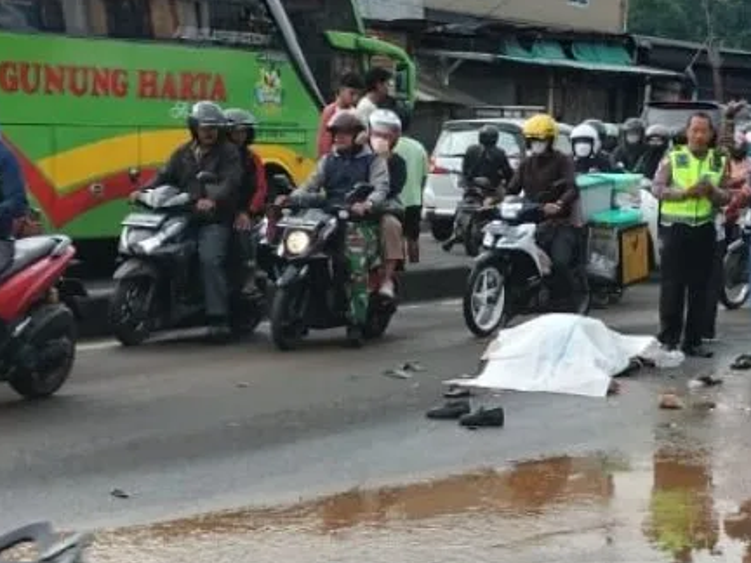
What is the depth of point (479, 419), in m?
8.992
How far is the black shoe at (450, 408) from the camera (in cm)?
919.5
